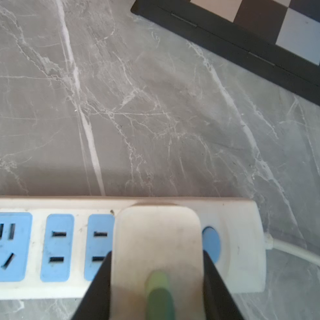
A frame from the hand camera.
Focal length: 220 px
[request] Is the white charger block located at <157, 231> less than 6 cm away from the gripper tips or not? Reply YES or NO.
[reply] YES
